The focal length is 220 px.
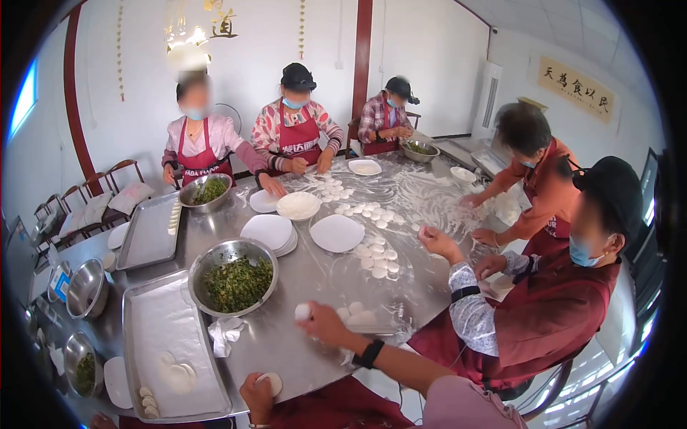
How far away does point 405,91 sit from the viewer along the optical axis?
1.34 metres

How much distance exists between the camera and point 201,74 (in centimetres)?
69.7

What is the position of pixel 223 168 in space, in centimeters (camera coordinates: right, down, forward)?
(-66.7, -22.0, 115.5)

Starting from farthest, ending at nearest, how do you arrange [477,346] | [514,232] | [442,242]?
[514,232] > [442,242] > [477,346]

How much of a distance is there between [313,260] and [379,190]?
0.55 meters

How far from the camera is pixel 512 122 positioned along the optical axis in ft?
1.82

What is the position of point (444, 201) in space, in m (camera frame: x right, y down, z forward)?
(0.565, -0.025, 1.071)

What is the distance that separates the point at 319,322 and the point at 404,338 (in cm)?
27.4

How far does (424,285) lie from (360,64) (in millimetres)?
2804

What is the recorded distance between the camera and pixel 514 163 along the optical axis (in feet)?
2.80

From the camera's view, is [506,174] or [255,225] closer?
[255,225]

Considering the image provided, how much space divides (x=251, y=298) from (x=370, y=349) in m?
0.37

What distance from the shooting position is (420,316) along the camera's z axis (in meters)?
0.57

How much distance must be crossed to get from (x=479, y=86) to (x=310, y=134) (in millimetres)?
7046

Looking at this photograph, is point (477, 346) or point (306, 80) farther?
point (306, 80)

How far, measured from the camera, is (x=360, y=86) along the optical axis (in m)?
2.62

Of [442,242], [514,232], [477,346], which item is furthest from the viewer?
[514,232]

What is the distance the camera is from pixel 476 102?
5284 millimetres

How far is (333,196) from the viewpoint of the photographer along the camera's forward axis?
1.03 meters

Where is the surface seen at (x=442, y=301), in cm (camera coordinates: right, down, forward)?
(34.3, 31.5, 61.3)

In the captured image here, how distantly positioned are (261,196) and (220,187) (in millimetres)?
263

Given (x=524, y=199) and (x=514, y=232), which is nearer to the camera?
(x=514, y=232)

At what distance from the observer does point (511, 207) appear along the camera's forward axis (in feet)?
3.04
